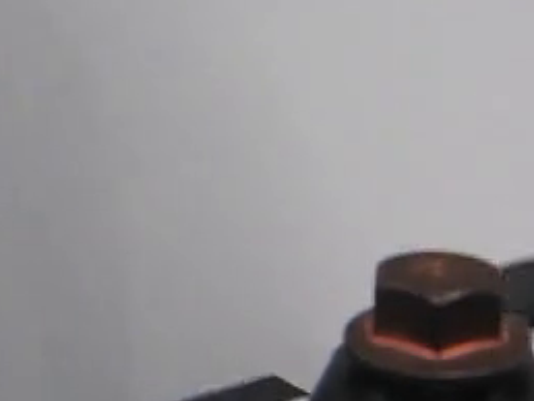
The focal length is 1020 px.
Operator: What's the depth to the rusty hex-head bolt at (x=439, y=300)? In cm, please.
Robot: 11 centimeters
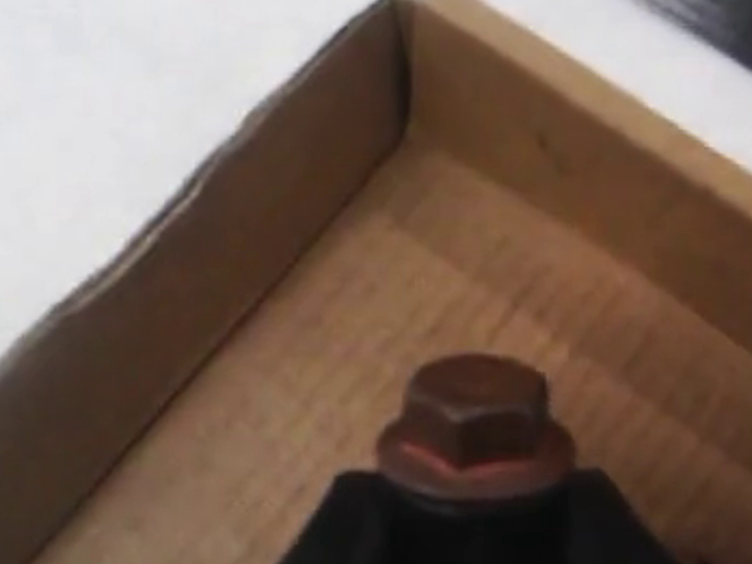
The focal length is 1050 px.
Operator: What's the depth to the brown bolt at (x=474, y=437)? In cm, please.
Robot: 10 centimeters
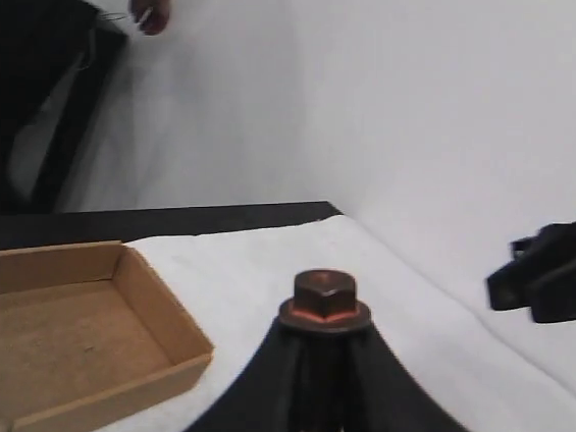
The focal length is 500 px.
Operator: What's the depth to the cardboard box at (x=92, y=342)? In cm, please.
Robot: 41 centimeters
